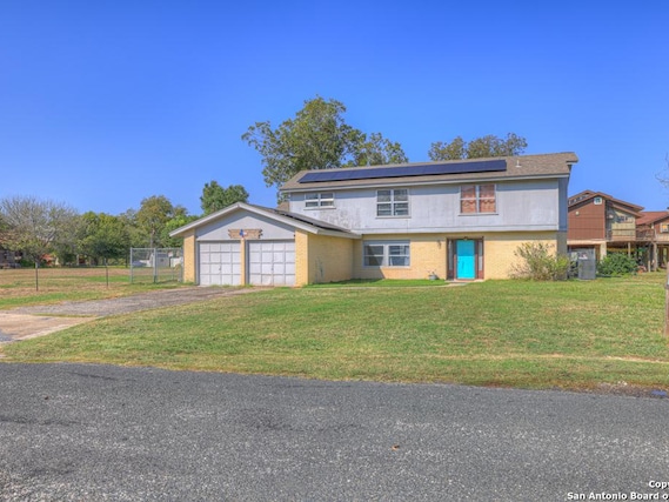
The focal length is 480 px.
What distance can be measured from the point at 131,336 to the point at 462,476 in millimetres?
8358

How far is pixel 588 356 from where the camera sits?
7865 mm

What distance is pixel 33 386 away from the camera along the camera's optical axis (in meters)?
5.98

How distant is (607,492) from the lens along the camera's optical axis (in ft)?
10.1

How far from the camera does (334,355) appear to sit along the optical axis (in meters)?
8.14

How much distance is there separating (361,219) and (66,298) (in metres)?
13.3

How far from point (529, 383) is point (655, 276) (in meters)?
26.0

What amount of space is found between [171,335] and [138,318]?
2821 mm

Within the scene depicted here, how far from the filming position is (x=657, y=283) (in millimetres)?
17900

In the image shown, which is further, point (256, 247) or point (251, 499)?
point (256, 247)

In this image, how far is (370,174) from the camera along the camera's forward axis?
83.7 feet

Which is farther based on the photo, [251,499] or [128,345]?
[128,345]

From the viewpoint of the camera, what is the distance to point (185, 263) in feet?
76.9

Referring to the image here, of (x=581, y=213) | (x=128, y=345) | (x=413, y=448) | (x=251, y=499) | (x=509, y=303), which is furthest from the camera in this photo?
(x=581, y=213)

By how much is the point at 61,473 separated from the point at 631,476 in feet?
13.1

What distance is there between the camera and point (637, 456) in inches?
140

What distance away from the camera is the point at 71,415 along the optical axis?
483 centimetres

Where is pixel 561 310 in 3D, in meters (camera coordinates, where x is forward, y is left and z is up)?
(11.37, -5.42, -1.43)

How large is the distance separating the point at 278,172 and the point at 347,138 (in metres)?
6.55

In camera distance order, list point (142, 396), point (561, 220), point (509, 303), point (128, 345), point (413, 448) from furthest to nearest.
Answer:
point (561, 220) > point (509, 303) > point (128, 345) > point (142, 396) > point (413, 448)

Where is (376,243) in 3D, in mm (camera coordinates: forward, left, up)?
(24582, -2167, 362)

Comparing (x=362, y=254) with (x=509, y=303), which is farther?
(x=362, y=254)

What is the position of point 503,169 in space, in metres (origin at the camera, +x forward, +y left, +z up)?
(22.31, -7.91, 3.79)
